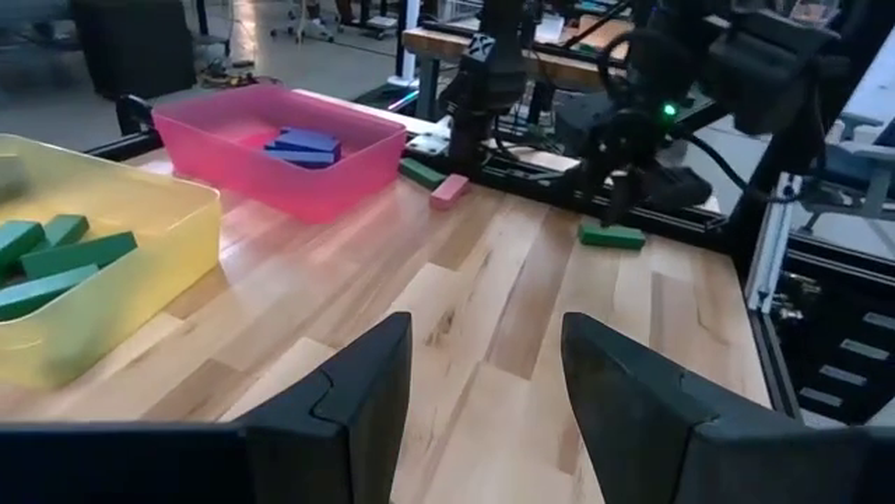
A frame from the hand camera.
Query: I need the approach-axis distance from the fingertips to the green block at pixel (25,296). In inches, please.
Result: 8 in
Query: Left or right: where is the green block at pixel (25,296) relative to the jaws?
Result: left
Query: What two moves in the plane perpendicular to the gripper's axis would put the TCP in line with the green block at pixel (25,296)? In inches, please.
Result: left: 13 in, down: 3 in
